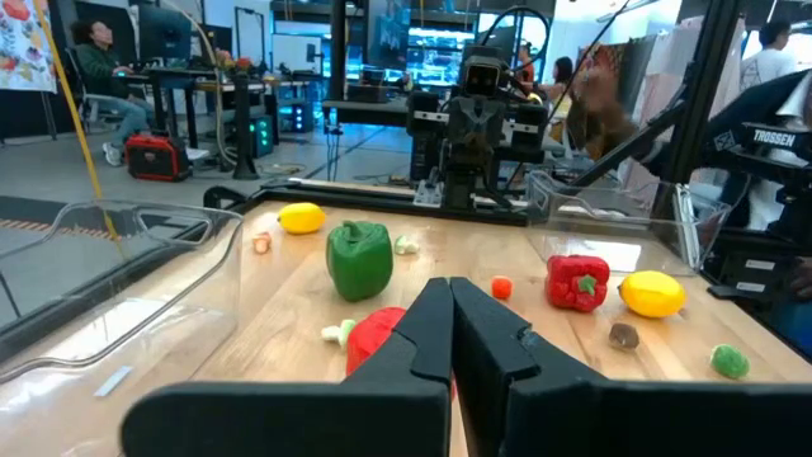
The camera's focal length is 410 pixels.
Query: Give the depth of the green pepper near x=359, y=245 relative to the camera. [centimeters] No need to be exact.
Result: 44 cm, roughly.
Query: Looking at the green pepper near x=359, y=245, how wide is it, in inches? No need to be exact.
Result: Close to 3 in.
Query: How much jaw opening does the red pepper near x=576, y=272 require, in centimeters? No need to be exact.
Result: roughly 6 cm
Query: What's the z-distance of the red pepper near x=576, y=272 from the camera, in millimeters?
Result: The red pepper near x=576, y=272 sits about 468 mm away.
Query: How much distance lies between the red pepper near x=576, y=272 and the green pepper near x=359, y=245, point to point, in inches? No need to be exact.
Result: It comes to 10 in.
